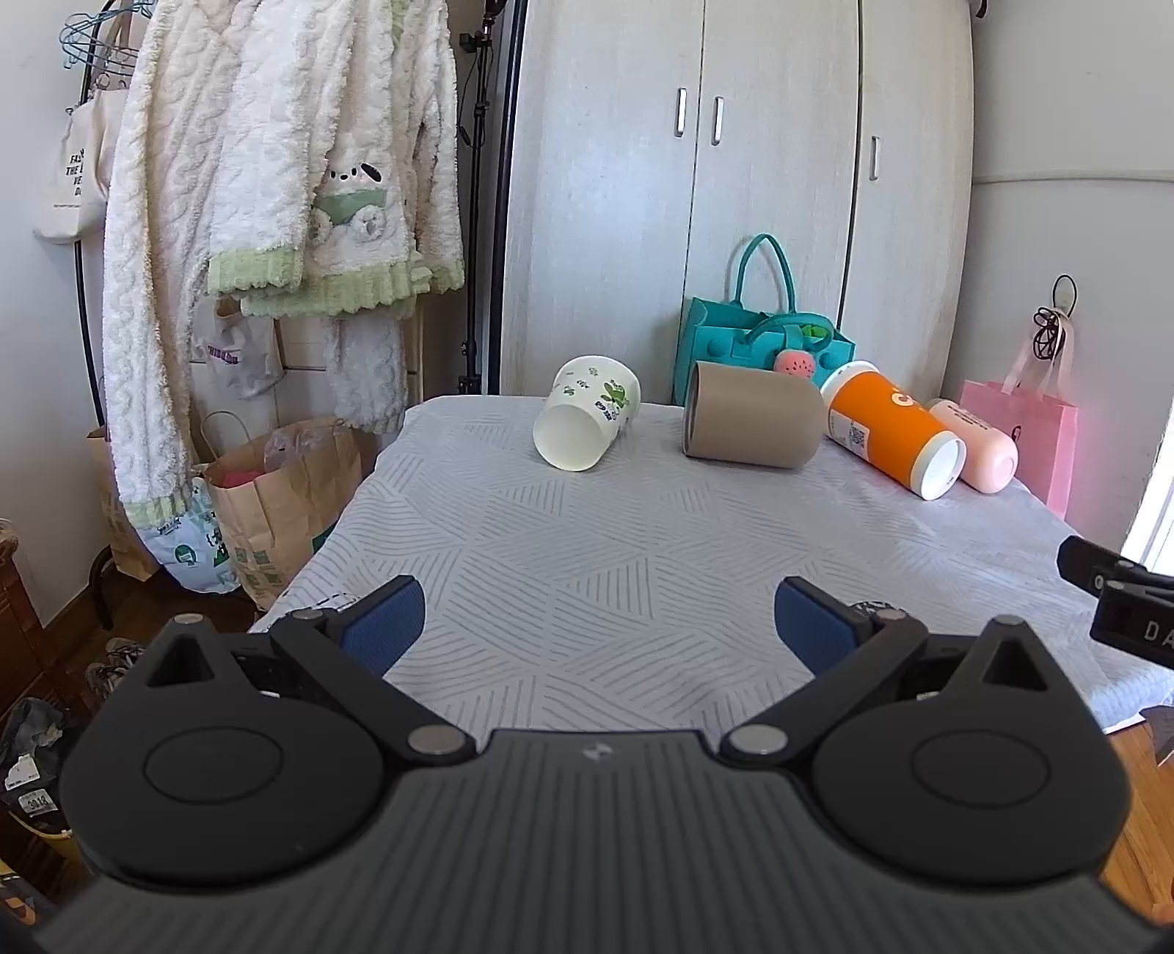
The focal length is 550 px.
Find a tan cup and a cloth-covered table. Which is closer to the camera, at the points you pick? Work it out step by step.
Tan cup: pixel (751, 424), depth ≈ 39.2 cm
Cloth-covered table: pixel (587, 573), depth ≈ 27.5 cm
Compare the depths: 27.5 < 39.2
Closer: cloth-covered table
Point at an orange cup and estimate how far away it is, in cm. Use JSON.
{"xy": [891, 430], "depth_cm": 40.7}
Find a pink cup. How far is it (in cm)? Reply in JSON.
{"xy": [976, 444], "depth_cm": 40.6}
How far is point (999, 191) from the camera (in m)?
0.876
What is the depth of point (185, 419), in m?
0.683
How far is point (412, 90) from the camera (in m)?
0.692
